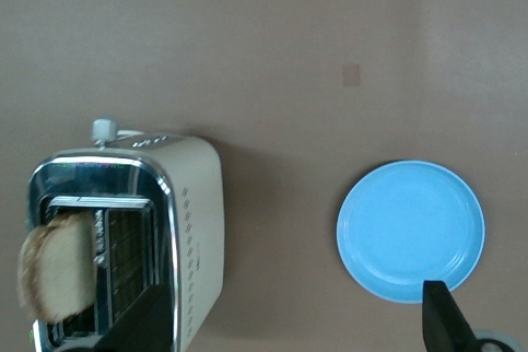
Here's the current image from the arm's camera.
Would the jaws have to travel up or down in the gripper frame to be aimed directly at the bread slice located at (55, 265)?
down
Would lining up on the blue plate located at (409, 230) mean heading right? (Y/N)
Y
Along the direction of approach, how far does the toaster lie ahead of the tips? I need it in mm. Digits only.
245
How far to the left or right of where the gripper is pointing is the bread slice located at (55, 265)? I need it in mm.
246 left
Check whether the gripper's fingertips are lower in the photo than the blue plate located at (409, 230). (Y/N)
Y
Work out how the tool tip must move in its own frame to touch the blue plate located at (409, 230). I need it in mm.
123 right / 112 down / 411 forward
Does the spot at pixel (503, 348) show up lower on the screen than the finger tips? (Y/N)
Y
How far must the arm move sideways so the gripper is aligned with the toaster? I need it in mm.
161 left
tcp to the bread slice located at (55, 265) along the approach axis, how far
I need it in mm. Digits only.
224
